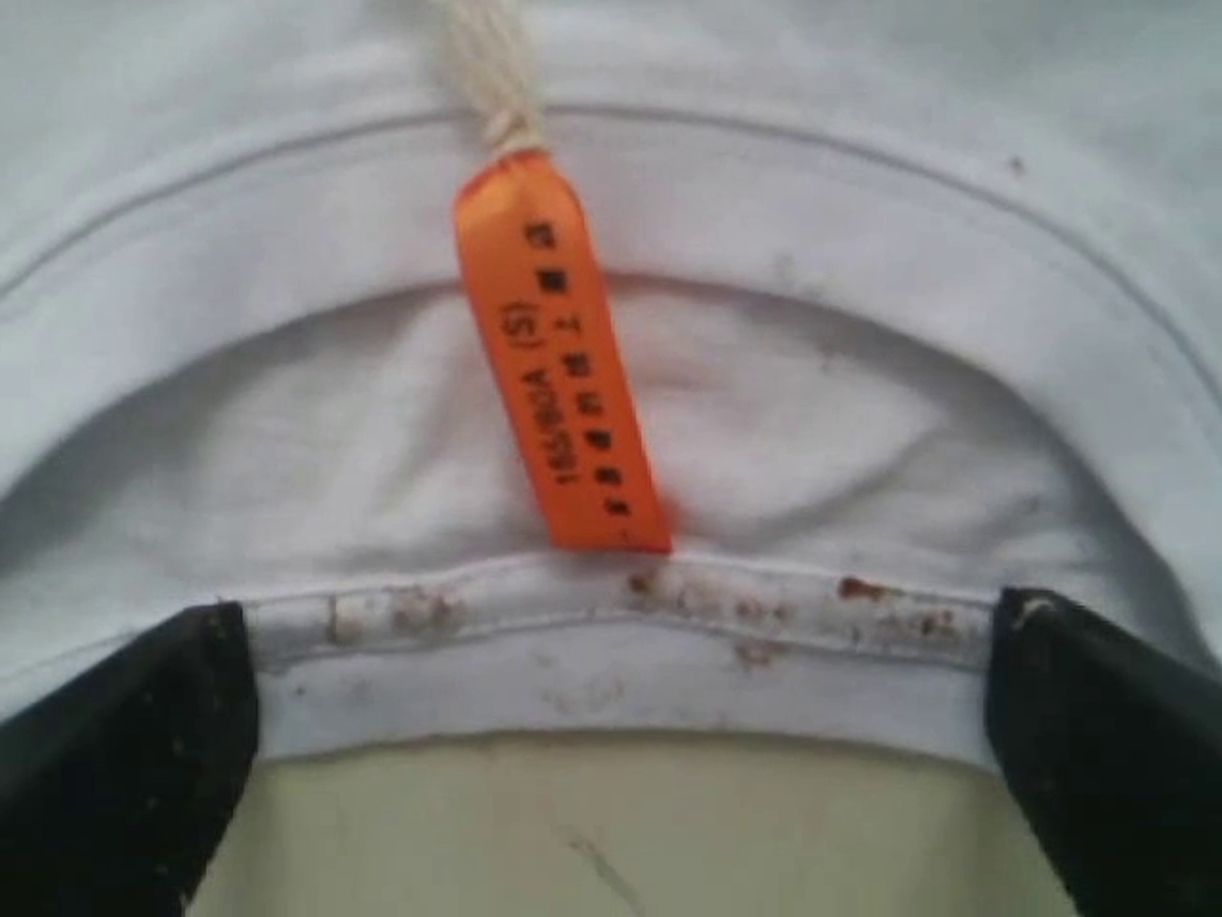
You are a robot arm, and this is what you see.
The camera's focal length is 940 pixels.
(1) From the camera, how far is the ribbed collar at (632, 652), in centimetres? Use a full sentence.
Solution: The ribbed collar at (632, 652) appears at a camera distance of 12.1 cm.
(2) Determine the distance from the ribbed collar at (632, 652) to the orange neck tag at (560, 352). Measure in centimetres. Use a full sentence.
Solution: The Euclidean distance from the ribbed collar at (632, 652) to the orange neck tag at (560, 352) measures 4.6 cm.
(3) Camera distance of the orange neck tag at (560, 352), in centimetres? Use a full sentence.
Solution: Relative to the camera, the orange neck tag at (560, 352) sits at a depth of 9.4 cm.
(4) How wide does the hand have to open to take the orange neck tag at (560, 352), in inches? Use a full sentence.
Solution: The width of the orange neck tag at (560, 352) is 0.5 in.
